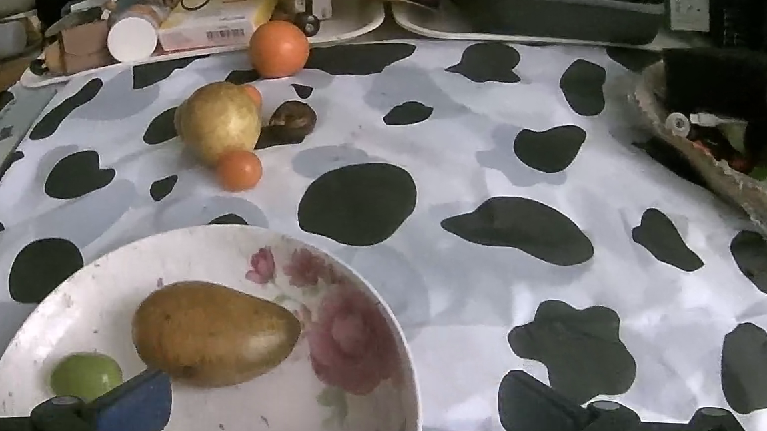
- Looking at the brown fruit seen at column 211, row 335, how wide is it in inches?
= 1.8
- At what distance from the camera does the cow-print cloth seen at column 493, row 184 appear in inches?
= 11.7
- depth check: the small orange seen at column 277, row 43 vs the brown fruit seen at column 211, row 335, which is farther
= small orange
